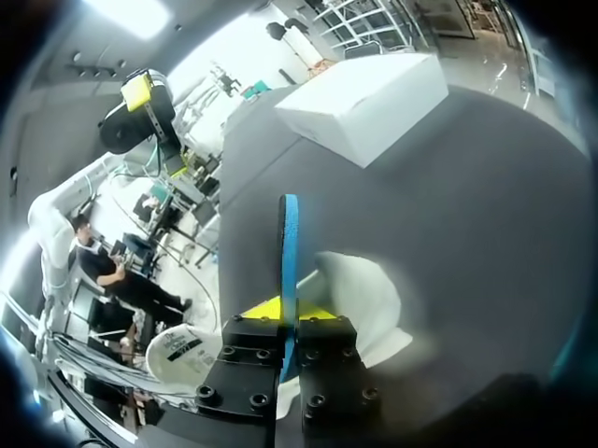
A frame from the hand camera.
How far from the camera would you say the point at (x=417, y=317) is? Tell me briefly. About 14.6 cm from the camera.
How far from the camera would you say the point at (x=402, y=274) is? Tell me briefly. About 18.0 cm from the camera.
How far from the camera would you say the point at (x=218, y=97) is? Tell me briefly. About 334.7 cm from the camera.
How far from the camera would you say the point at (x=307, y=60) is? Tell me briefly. About 350.5 cm from the camera.
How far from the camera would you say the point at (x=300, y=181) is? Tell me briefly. About 39.0 cm from the camera.
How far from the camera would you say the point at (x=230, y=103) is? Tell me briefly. About 353.5 cm from the camera.
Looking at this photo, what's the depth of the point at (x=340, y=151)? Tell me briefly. Close to 33.5 cm.
